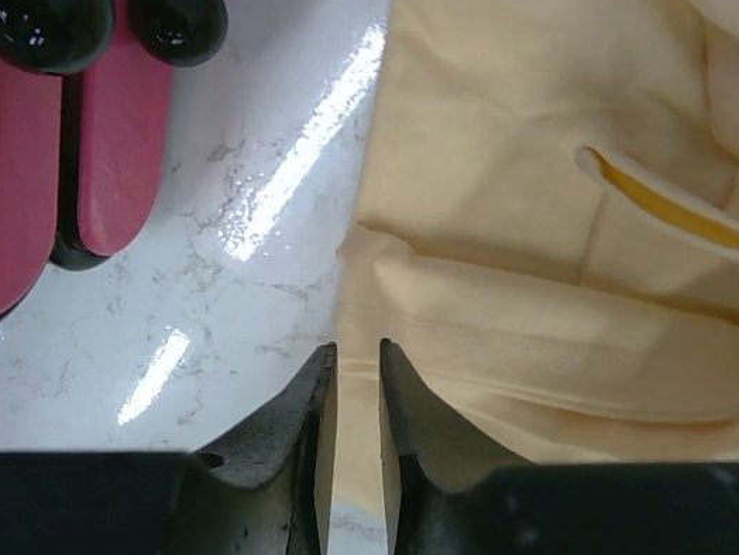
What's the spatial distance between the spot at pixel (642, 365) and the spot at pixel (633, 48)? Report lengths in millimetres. It's about 111mm.
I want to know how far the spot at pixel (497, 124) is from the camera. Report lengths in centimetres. 20.4cm, roughly.
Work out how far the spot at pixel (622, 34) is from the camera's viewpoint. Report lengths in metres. Roughly 0.186m.
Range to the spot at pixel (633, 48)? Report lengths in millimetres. 187mm, roughly.
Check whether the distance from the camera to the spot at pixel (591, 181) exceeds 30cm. no
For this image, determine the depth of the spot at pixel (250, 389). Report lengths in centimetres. Somewhere near 27.3cm.
